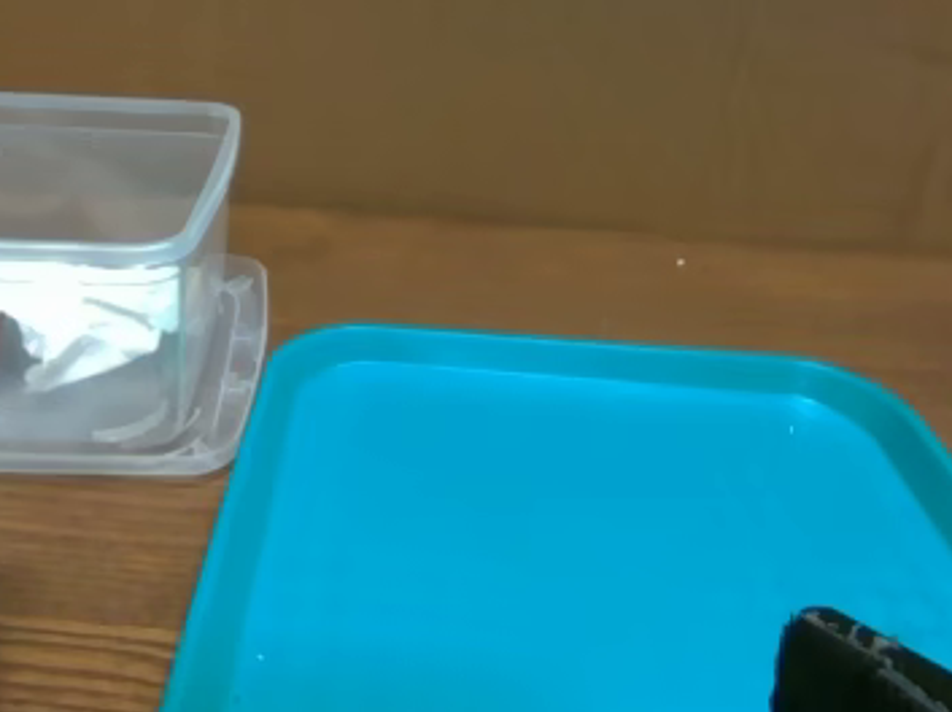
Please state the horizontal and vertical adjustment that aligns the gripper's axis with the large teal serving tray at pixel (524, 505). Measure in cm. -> right by 6.6 cm and down by 14.9 cm
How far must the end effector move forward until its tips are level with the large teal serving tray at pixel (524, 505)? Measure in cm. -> 22.0 cm
